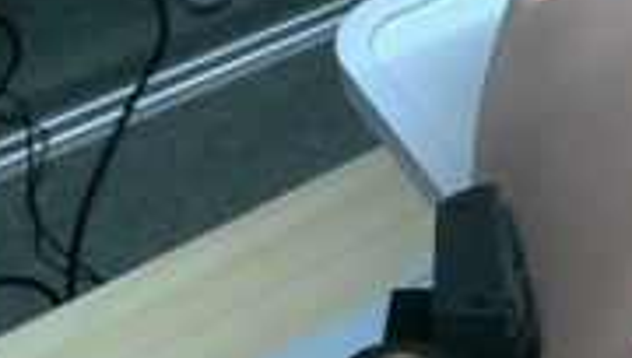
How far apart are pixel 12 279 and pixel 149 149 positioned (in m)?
0.29

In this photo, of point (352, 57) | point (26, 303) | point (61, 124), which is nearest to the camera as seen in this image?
point (352, 57)

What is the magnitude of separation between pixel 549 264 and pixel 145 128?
1340 millimetres

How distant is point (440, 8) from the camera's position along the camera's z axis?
0.22m

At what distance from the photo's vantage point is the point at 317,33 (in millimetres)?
1460

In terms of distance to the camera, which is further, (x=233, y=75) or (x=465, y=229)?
(x=233, y=75)

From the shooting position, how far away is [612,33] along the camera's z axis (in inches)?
3.38

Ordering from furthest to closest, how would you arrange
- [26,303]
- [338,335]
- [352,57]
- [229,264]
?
[26,303]
[229,264]
[338,335]
[352,57]

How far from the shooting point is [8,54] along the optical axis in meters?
1.53

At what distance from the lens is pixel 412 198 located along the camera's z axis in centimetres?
41.4

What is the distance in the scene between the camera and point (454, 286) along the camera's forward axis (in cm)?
8.0

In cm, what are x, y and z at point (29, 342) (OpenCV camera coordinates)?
(-13.5, 8.0, 40.2)

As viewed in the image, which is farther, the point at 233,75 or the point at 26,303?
the point at 233,75

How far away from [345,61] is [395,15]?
0.02 m

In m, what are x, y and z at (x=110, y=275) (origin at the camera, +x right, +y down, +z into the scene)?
(-0.298, 0.146, 1.223)

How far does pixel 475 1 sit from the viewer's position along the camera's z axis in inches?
8.73

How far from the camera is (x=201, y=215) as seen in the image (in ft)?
4.14

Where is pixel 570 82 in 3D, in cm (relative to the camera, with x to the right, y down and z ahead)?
(3.1, -1.2, 9.0)

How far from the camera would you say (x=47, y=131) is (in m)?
1.41

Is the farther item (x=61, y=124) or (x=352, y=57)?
(x=61, y=124)

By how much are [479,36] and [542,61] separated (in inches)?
4.48

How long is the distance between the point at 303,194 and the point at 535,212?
342 millimetres

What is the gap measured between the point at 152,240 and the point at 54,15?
0.57 metres
